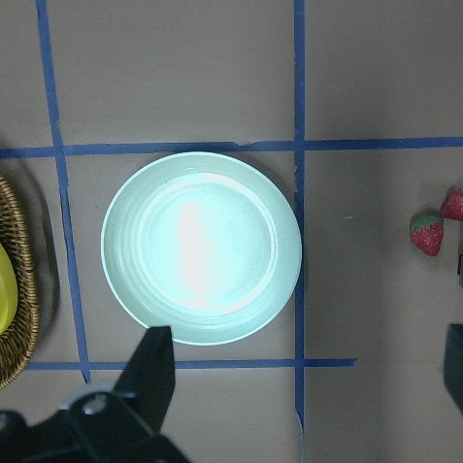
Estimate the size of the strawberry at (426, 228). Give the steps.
Real size ≈ 3.7 cm
Edge pixels: (426, 215), (426, 253)
Apparent size = 253 − 215 = 38 px
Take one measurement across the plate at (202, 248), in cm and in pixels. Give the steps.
Real size ≈ 19.9 cm
Edge pixels: (110, 205), (292, 290)
Apparent size = √((292 − 110)² + (290 − 205)²) = 201 px
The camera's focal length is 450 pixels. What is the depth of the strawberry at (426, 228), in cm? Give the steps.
Distance from the camera = focal length × real size / apparent size = 450 × 3.7 / 38 = 43.8 cm
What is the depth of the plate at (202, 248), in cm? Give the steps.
Distance from the camera = focal length × real size / apparent size = 450 × 19.9 / 201 = 44.6 cm
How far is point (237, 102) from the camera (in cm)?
43.9
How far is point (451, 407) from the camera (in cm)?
51.8
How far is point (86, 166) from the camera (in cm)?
45.4
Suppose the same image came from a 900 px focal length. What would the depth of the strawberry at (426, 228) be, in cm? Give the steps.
Distance from the camera = focal length × real size / apparent size = 900 × 3.7 / 38 = 87.6 cm
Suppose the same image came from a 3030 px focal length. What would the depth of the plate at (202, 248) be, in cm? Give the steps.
Distance from the camera = focal length × real size / apparent size = 3030 × 19.9 / 201 = 300.0 cm
